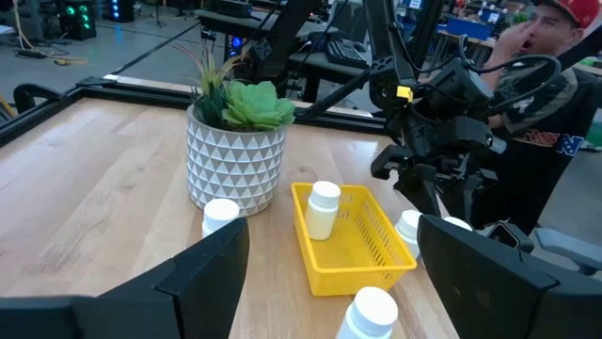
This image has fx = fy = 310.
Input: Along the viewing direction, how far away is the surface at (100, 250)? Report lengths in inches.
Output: 13.2 in
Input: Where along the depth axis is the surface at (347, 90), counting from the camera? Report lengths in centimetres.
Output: 72.7 cm
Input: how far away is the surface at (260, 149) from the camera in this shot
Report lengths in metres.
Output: 0.374 m
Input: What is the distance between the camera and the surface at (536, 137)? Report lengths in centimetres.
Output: 110.2 cm
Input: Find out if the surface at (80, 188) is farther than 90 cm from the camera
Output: no
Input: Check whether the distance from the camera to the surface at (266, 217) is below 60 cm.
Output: yes
